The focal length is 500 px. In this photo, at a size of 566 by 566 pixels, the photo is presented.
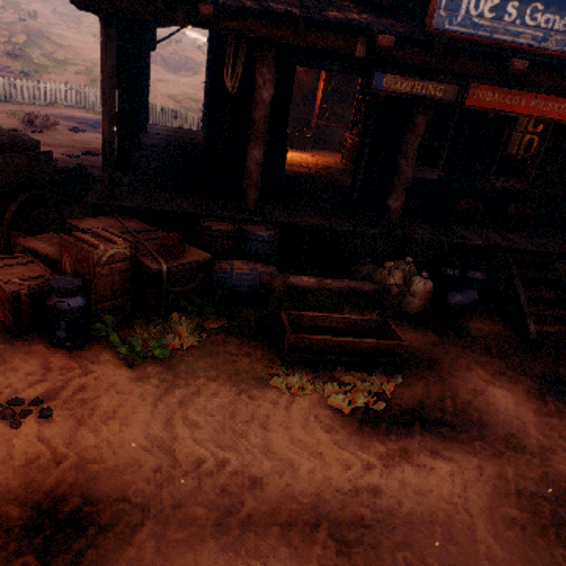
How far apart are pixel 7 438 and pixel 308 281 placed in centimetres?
384

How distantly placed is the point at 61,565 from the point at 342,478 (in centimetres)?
243

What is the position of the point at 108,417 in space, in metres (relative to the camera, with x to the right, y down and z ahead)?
(-1.70, 1.34, 4.68)

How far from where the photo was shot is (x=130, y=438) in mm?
4431

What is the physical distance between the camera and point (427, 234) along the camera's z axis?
29.8ft

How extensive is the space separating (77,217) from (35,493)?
7519mm

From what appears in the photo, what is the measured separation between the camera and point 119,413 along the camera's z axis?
4.77 meters

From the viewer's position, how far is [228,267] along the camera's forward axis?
728 cm

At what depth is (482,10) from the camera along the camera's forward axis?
7.70m

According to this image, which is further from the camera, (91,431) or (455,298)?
(455,298)

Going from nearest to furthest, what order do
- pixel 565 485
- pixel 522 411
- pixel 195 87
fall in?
1. pixel 565 485
2. pixel 522 411
3. pixel 195 87

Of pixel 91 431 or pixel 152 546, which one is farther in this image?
pixel 91 431

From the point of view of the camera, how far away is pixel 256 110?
7.81 meters

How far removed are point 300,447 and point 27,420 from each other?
2.58m

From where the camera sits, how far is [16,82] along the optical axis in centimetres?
2427

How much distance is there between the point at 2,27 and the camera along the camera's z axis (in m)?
30.2

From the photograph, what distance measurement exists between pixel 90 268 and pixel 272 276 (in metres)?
2.17

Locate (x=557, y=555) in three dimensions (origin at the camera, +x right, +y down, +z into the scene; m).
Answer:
(2.28, 2.29, 3.97)

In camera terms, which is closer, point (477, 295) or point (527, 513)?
point (527, 513)

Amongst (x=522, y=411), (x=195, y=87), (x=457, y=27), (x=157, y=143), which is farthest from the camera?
(x=195, y=87)

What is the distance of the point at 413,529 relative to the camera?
13.1ft

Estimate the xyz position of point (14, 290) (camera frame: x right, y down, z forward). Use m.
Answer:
(-3.04, 0.13, 5.61)

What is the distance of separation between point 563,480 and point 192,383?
13.0 feet
